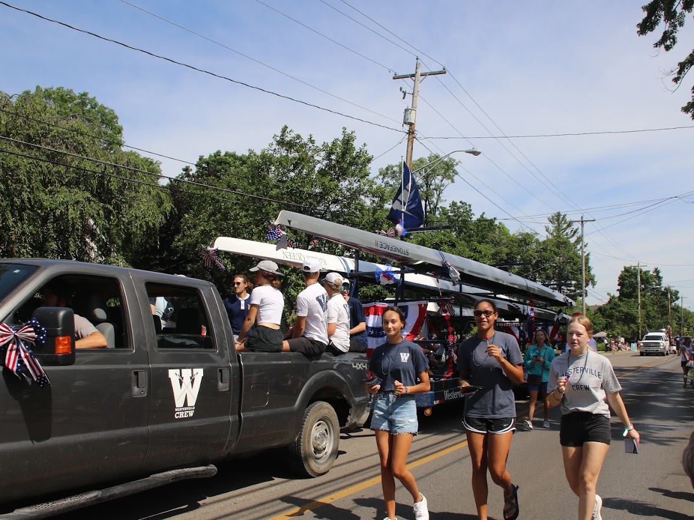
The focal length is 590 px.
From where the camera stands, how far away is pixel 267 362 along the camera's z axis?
5550 mm

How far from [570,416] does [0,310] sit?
13.2ft

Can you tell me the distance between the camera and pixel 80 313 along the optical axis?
4493 mm

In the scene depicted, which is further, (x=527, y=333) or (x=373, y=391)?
(x=527, y=333)

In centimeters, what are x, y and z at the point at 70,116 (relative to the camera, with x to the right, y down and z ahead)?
(-1043, -544, 2254)

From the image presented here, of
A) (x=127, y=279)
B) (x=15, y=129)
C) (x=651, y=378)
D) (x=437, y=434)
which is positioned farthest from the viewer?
(x=651, y=378)

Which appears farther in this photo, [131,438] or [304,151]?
[304,151]

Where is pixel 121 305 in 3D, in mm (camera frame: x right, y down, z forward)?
(-1748, 352, 4619)

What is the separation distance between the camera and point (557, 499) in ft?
18.8

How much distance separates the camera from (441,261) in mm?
10410

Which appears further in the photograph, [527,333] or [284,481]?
[527,333]

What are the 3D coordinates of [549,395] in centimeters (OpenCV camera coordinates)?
(159, 106, 459)

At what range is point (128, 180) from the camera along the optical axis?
20.0m

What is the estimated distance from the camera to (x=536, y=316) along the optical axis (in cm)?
1786

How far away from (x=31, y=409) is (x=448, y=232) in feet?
112

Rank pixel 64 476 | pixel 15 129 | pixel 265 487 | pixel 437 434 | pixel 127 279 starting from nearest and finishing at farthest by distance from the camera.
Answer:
pixel 64 476, pixel 127 279, pixel 265 487, pixel 437 434, pixel 15 129

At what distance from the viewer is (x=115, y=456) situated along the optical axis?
4199 mm

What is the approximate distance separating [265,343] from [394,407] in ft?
5.30

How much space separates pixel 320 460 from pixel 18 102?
640 inches

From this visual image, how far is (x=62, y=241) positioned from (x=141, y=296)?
15.1 metres

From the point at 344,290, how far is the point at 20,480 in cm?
696

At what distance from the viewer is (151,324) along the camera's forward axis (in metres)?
4.70

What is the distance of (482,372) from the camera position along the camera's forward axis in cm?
471
